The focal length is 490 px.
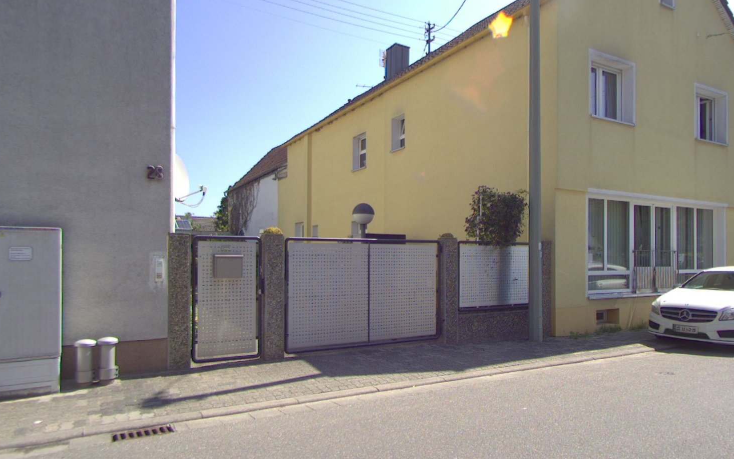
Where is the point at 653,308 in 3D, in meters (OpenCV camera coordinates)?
(5.45, 1.44, 9.27)

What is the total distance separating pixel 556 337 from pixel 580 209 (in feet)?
9.04

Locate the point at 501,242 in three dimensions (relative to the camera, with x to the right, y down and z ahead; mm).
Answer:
(2514, 239, 9199)

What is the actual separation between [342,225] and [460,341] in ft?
33.8

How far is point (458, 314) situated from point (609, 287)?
14.9ft

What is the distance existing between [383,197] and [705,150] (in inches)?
342

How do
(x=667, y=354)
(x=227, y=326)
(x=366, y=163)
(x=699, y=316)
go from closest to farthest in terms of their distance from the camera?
(x=227, y=326)
(x=667, y=354)
(x=699, y=316)
(x=366, y=163)

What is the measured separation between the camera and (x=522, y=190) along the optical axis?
34.1 feet

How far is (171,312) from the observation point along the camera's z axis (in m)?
6.36

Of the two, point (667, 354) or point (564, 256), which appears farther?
point (564, 256)

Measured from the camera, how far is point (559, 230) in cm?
995

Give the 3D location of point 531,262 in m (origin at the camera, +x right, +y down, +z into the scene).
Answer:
(3.07, 0.59, 9.16)

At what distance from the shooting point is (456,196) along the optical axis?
12439 millimetres

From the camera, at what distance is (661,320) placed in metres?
9.00

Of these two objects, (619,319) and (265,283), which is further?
(619,319)

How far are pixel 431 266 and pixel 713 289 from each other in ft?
16.9

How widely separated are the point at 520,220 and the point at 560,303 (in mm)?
1844

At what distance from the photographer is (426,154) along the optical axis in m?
13.6

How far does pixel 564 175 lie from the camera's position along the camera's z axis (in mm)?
9974

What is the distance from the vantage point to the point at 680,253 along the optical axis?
42.2 feet

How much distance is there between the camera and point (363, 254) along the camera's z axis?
778 centimetres

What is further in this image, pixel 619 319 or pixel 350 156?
pixel 350 156

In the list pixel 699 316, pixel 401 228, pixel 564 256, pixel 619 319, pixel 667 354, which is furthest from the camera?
pixel 401 228
